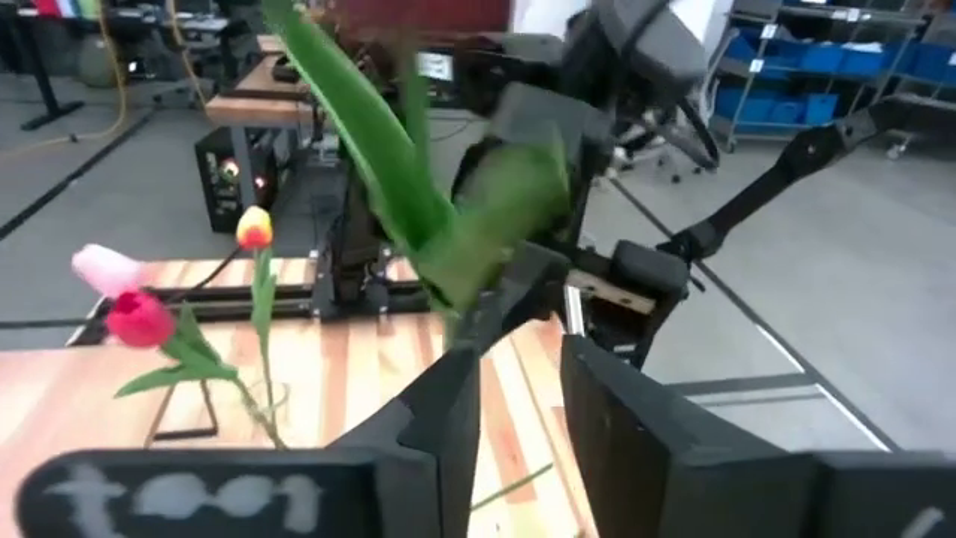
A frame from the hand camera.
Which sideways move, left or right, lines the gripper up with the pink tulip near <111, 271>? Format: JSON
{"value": "left"}

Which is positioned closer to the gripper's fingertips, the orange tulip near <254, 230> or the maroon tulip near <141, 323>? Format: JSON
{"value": "maroon tulip"}

